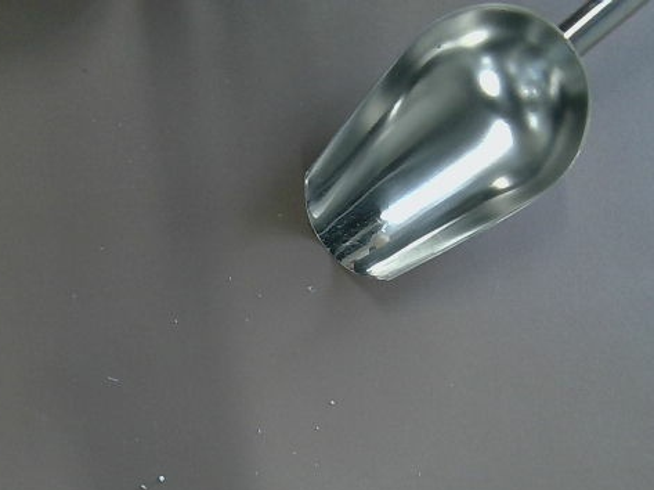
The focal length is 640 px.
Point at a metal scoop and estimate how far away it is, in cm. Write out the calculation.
Pixel: (472, 125)
Edge pixels: (404, 52), (550, 184)
Size in pixels = √((550 − 404)² + (184 − 52)²) = 197 px
Physical size ≈ 9.5 cm
Distance from the camera = focal length × physical size / size in pixels = 640 × 9.5 / 197 = 30.9 cm
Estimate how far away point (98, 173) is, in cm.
34.7
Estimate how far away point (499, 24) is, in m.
0.30
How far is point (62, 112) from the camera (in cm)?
34.7
